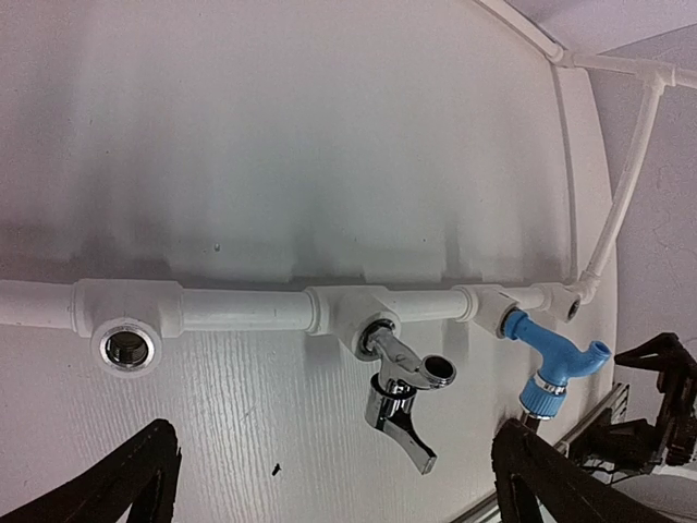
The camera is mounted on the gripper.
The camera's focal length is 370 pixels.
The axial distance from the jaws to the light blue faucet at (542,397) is 12.0 centimeters.
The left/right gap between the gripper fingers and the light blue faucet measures 16.5 centimeters to the right.
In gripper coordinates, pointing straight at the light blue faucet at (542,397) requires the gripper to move down.
